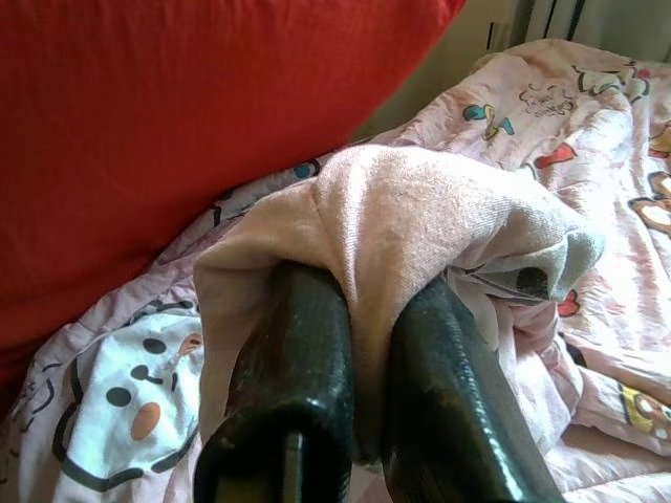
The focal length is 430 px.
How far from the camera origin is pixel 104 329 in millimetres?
486

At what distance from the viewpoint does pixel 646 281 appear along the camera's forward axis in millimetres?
492

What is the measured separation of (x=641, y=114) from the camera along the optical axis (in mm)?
780

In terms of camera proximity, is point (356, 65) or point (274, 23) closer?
point (274, 23)

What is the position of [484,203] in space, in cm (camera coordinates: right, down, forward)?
(2.9, -0.9, 8.0)

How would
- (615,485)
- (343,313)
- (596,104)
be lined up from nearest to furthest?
(343,313) → (615,485) → (596,104)

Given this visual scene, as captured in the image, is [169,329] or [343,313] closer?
[343,313]

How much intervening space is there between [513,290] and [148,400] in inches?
14.97

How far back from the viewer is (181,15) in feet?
0.904

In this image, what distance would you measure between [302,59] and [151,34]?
5.90 inches

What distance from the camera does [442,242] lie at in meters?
0.070

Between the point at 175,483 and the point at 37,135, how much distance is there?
28.6cm

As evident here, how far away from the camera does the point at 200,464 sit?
57 mm

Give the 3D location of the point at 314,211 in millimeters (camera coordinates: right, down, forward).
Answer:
(-4, -7, 79)

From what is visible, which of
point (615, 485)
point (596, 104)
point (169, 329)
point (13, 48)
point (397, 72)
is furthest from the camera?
point (596, 104)

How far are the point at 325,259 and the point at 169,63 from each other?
0.284 m

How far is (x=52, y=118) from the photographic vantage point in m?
0.270

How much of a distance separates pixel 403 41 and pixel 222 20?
248 mm

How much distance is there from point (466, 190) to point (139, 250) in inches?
21.36

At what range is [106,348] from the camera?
41.7 cm

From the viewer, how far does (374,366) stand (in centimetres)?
6.3

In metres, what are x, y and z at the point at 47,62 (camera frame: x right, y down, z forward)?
(-0.166, -0.108, 0.242)

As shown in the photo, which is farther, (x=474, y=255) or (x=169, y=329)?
(x=169, y=329)
